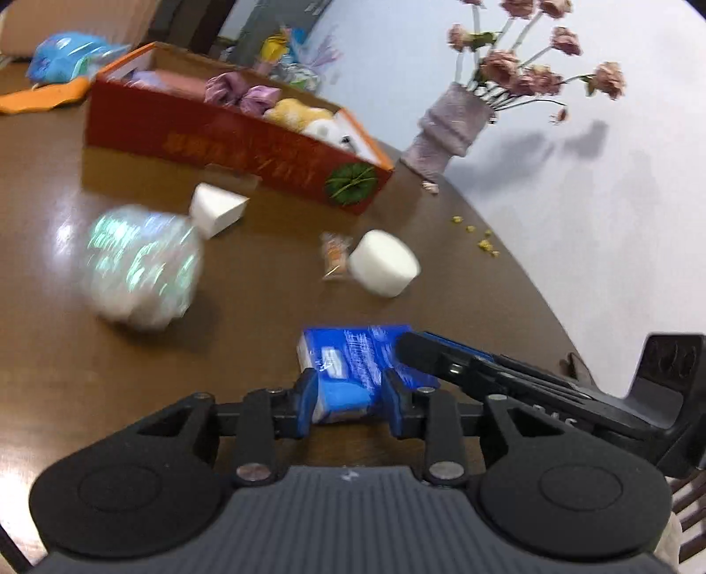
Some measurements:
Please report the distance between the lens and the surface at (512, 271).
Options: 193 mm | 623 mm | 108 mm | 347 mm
623 mm
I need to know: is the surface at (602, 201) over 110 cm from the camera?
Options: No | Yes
No
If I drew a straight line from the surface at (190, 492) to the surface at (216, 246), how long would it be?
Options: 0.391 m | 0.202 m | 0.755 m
0.202 m
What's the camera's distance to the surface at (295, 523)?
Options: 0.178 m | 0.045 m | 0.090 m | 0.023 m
0.045 m
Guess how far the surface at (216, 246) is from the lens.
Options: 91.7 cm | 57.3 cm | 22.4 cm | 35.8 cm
22.4 cm
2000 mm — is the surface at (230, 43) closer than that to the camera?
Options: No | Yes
No
